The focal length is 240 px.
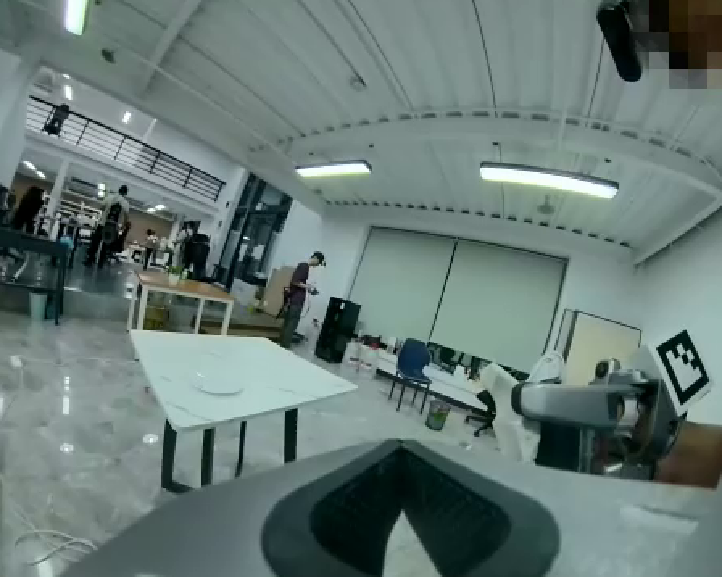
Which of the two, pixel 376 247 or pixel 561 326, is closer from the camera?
pixel 561 326

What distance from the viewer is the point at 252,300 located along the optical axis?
217.71 inches

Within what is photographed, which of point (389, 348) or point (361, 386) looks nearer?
point (361, 386)

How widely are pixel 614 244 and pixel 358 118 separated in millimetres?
3738

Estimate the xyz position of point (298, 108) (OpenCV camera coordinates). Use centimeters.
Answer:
(-73.2, -199.6, 244.1)

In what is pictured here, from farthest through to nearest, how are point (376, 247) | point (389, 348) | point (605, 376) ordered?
point (376, 247), point (389, 348), point (605, 376)

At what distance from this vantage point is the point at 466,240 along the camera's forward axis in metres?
3.74

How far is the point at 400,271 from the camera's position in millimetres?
4310

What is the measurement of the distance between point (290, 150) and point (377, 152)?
4.218 feet

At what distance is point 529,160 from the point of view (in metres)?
1.95

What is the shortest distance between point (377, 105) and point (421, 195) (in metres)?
1.75

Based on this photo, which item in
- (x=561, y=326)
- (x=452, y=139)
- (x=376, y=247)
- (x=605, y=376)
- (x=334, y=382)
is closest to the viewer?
(x=605, y=376)

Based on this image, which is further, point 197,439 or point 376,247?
point 376,247

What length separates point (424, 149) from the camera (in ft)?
8.25

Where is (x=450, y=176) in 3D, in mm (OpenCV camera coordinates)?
(1089, -1450, 2850)

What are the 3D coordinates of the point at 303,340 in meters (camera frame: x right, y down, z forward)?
(-1.100, 0.978, 4.554)

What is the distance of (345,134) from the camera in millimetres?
2601

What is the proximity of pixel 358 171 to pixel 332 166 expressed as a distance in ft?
1.11

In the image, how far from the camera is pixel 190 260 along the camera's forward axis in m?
3.91

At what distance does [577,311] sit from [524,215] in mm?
1526

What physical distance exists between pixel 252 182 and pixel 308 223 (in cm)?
193.6

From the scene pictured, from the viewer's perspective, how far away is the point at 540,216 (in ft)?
9.12

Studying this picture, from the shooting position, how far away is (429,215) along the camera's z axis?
4.01m
